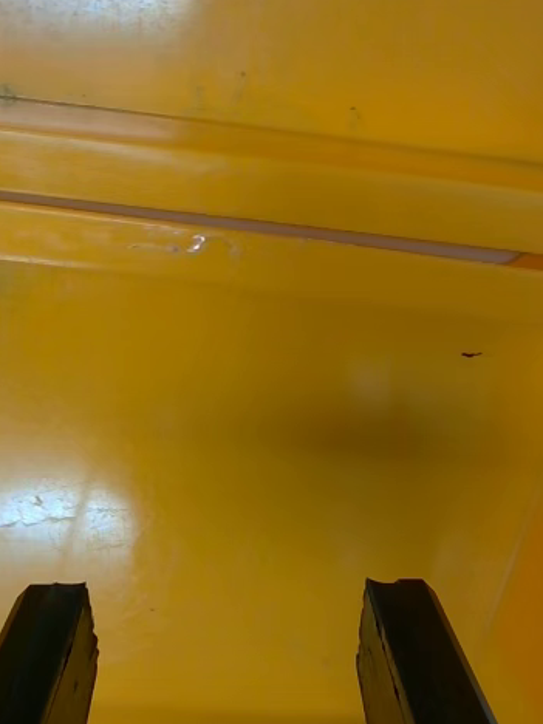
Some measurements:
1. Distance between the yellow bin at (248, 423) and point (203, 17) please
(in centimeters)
14.6 centimeters
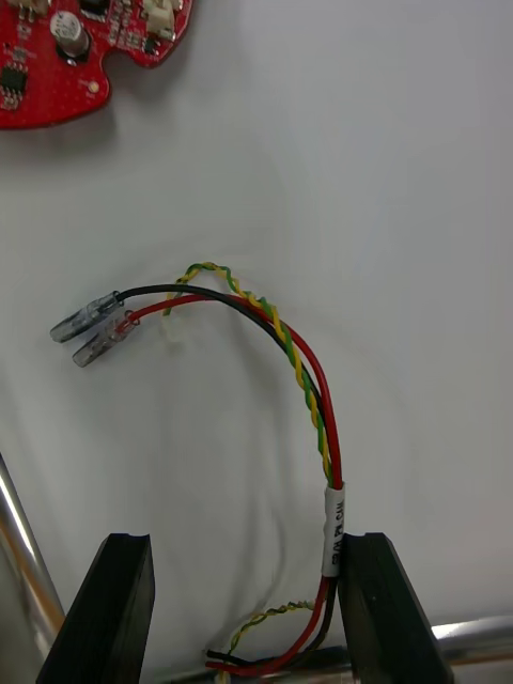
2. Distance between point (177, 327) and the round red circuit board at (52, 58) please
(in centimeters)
6.9 centimeters
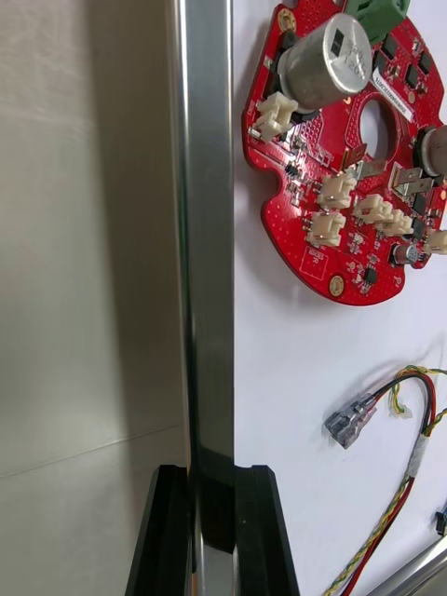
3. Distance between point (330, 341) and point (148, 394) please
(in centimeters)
7.8 centimeters
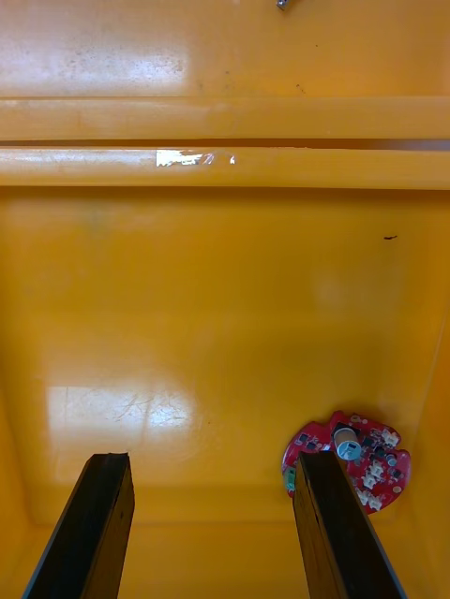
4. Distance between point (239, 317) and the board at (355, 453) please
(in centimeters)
12.2 centimeters
